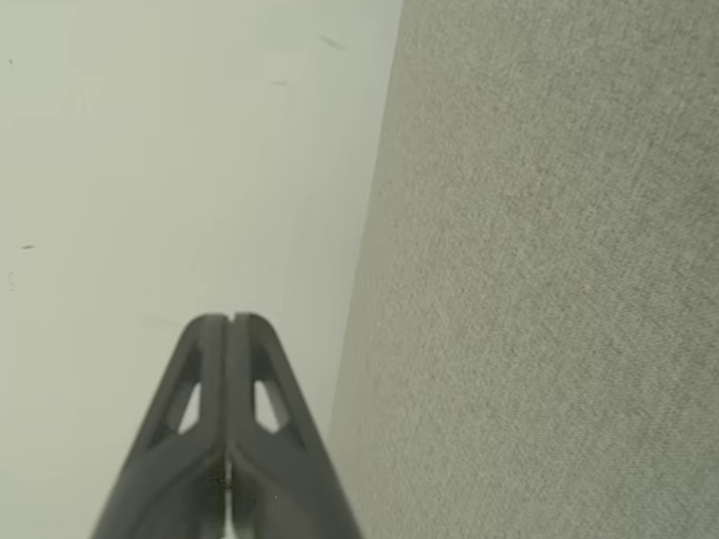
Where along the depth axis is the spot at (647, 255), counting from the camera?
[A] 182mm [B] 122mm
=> A
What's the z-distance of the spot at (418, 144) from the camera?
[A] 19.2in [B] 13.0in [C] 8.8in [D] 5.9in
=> B
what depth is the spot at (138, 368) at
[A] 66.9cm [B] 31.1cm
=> A
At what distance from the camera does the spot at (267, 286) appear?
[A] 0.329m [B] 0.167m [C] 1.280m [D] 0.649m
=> D
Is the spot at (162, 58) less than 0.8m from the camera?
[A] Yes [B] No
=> A
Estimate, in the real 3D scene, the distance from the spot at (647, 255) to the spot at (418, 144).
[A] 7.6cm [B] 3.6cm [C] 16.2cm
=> C
